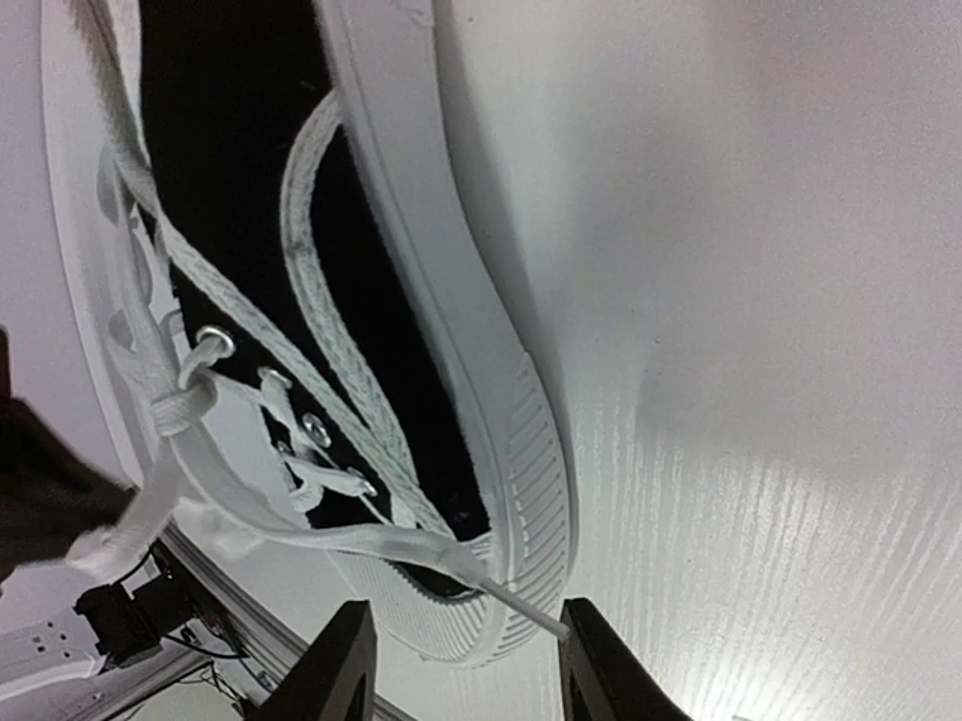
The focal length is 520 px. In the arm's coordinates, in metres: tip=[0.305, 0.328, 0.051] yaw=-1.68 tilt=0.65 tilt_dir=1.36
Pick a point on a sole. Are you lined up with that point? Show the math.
Sole: at (502, 391)
Going straight down, the gripper lands at: (567, 515)
Error right in the image: about -0.016 m
Error up in the image: about 0.033 m
Image right, in the arm's axes = (cos(yaw), sin(yaw)) = (cos(-1.68), sin(-1.68)) = (-0.109, -0.994)
Image up, in the arm's axes = (-sin(yaw), cos(yaw)) = (0.994, -0.109)
Move = error right * image right + error up * image up = -0.016 * (-0.109, -0.994) + 0.033 * (0.994, -0.109) = (0.035, 0.012) m
Goal = tip + move = (0.305, 0.328) + (0.035, 0.012) = (0.340, 0.340) m
Distance to move = sqrt(0.035^2 + 0.012^2) = 0.037 m
Lined up (within 0.02 m)? 0.037 >= 0.02, so no
